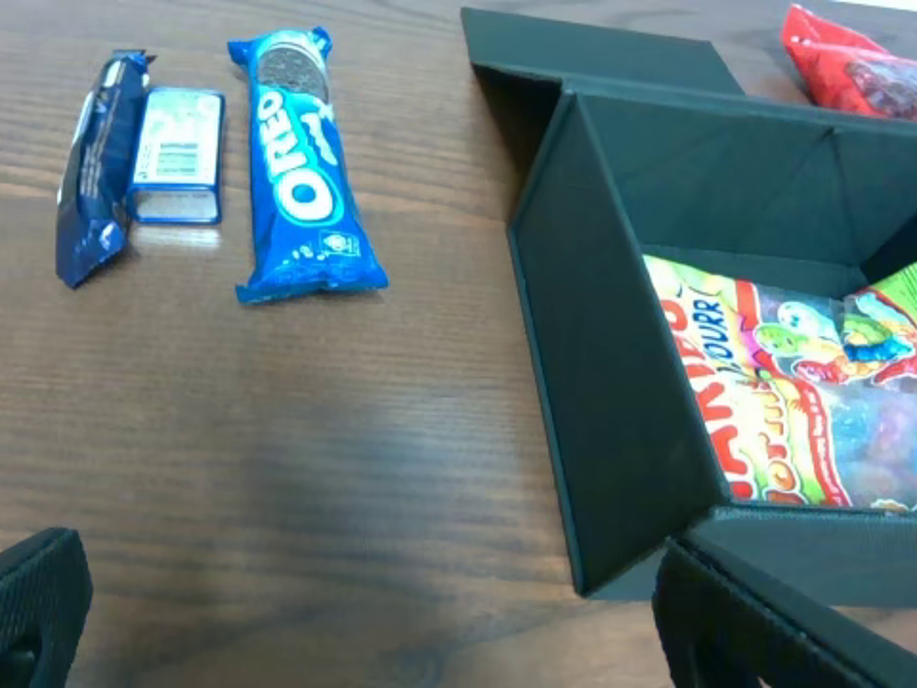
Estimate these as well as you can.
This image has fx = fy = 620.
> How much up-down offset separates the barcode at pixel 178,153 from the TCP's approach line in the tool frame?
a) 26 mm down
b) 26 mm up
b) 26 mm up
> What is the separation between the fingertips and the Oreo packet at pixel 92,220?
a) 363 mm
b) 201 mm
b) 201 mm
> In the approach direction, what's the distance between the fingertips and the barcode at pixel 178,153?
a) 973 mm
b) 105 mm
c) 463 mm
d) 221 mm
d) 221 mm
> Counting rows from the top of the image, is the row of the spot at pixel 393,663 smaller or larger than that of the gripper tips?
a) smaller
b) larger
b) larger
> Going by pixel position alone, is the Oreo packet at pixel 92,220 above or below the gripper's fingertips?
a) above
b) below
a) above
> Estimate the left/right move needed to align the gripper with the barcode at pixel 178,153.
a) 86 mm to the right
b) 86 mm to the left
b) 86 mm to the left
